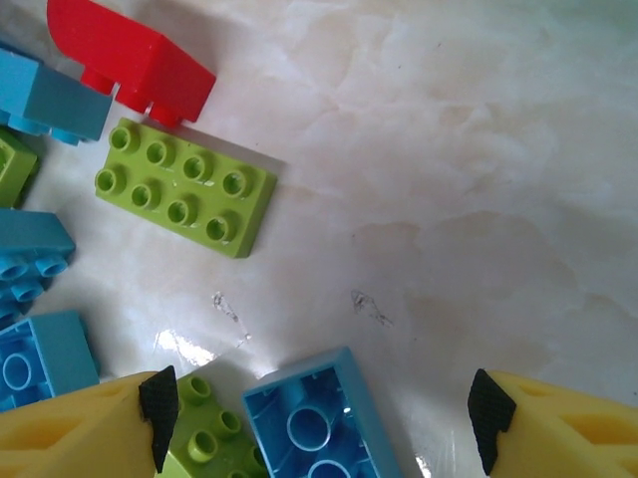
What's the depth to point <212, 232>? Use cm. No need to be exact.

13 cm.

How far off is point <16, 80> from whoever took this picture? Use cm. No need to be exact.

13 cm.

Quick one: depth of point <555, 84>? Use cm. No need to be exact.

12 cm.

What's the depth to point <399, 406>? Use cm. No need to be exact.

13 cm.

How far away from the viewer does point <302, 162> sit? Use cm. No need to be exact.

14 cm.

